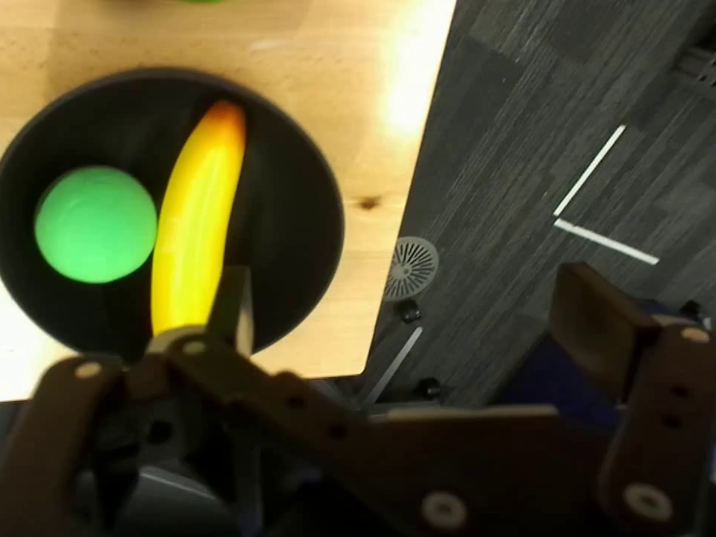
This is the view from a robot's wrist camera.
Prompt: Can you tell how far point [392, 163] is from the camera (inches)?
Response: 14 in

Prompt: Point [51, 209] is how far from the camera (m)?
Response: 0.25 m

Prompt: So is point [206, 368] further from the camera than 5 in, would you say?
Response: no

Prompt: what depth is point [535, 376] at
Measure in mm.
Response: 1810 mm

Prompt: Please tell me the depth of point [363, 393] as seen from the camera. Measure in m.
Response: 1.81 m

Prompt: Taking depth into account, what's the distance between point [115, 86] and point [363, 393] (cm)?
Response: 165 cm

